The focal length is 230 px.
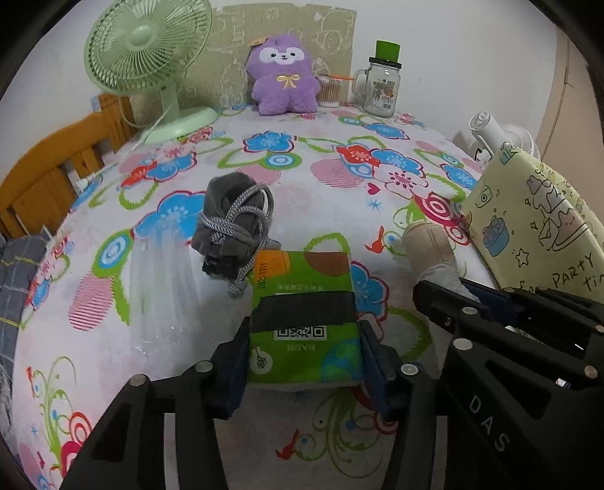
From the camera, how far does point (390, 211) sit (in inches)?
7.86

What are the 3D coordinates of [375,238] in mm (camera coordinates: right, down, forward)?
(55, -20, 176)

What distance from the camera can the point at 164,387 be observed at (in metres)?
0.065

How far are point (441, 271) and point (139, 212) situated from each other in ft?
0.877

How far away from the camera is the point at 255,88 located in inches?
13.90

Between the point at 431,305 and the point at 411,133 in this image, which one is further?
the point at 411,133

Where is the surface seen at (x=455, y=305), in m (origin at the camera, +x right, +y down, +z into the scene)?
(0.072, 0.020, 0.093)

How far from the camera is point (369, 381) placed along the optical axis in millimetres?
85

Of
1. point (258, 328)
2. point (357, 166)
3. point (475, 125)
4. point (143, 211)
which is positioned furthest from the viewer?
point (475, 125)

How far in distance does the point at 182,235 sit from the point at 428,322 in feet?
0.636

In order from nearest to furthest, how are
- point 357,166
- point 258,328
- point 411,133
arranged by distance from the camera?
point 258,328 → point 357,166 → point 411,133

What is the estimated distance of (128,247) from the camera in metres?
0.162

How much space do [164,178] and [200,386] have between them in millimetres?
261

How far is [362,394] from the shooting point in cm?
10.6

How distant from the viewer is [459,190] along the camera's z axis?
9.45 inches

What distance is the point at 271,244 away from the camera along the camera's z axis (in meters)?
0.166

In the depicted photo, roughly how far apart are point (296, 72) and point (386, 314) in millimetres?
457

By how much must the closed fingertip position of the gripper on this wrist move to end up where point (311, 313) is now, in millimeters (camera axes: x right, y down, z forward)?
(3, -12, -24)

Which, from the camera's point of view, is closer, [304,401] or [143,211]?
[304,401]

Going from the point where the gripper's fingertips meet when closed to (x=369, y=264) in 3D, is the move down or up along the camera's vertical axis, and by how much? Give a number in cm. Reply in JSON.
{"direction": "up", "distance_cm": 3.4}

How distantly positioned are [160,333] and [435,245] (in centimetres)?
17.8

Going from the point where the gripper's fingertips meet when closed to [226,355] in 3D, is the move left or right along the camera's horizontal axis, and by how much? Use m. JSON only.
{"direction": "left", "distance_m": 0.031}

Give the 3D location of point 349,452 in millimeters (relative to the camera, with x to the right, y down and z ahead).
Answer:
(22, 94, 86)

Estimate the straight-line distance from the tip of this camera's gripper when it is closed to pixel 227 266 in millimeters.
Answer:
57

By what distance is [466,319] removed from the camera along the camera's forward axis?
0.245 feet

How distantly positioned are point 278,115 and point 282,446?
0.479 metres
